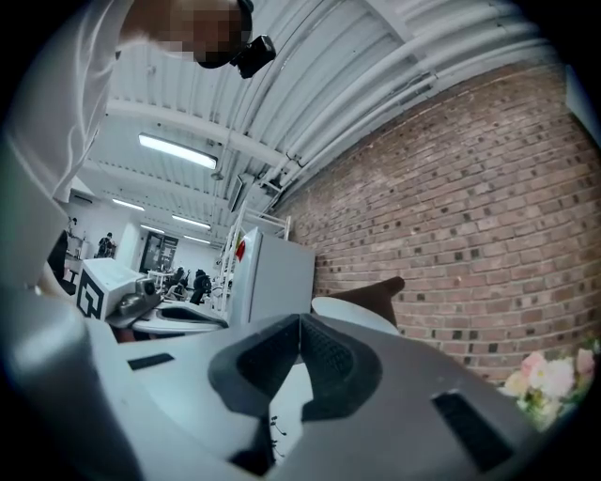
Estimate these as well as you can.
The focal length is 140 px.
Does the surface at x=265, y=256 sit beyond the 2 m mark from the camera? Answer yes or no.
no
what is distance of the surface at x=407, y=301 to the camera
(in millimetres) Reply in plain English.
The z-distance from the camera to the surface at x=407, y=301 is 593 mm.
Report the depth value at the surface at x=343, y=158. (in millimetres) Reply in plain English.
The depth of the surface at x=343, y=158 is 1288 mm.
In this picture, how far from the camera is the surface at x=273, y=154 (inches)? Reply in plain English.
The surface at x=273, y=154 sits 64.2 in from the camera.
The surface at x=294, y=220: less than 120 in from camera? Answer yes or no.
yes
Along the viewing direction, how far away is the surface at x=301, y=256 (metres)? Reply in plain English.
The surface at x=301, y=256 appears at a camera distance of 1.099 m.
